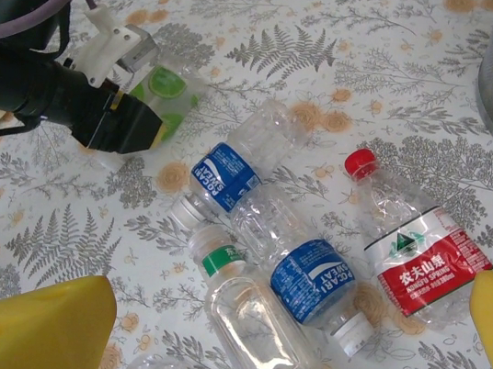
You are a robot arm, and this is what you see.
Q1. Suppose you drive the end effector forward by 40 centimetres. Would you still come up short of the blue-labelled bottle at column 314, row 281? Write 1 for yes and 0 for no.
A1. 0

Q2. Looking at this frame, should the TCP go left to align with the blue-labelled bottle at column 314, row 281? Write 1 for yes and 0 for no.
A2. 0

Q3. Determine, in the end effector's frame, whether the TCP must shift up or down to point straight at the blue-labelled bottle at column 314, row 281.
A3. down

